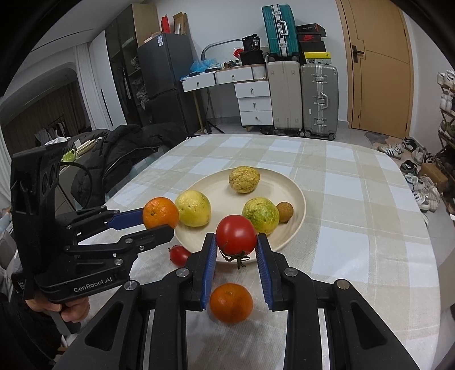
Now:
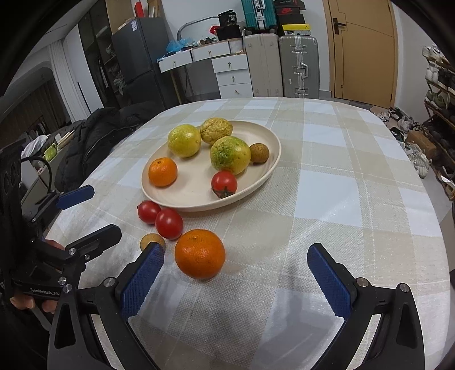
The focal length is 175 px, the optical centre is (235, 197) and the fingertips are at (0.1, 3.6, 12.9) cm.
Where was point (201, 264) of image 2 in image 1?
[234, 314]
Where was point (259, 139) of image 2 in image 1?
[284, 191]
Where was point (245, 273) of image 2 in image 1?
[266, 319]
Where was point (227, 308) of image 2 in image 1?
[250, 346]
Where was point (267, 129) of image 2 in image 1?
[292, 181]
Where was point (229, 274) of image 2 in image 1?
[253, 319]
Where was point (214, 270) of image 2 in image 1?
[242, 317]
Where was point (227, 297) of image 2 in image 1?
[250, 337]
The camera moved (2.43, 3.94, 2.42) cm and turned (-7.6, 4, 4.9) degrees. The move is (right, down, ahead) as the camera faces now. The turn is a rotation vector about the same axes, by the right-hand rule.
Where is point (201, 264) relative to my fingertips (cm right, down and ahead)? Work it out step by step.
Same point in image 1: (234, 314)
Lens distortion: too large to triangulate
Depth ≈ 13.0 cm
Right of the camera ≈ -2.7 cm
Down from the camera ≈ 5.4 cm
Offset = (right, down, depth) - fingertips = (-2.7, 5.4, 13.0) - (0.1, 3.6, 12.9) = (-2.8, 1.8, 0.1) cm
Would the fingertips close on that exact spot? maybe
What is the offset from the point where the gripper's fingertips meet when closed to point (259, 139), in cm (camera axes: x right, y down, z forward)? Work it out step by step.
Same point in image 1: (284, 191)
Lens distortion: too large to triangulate
Depth ≈ 28.2 cm
Right of the camera ≈ 4.0 cm
Down from the camera ≈ -9.8 cm
Offset = (right, down, depth) - fingertips = (4.0, -9.8, 28.2) - (0.1, 3.6, 12.9) = (3.9, -13.4, 15.3) cm
Would the fingertips close on that exact spot? no
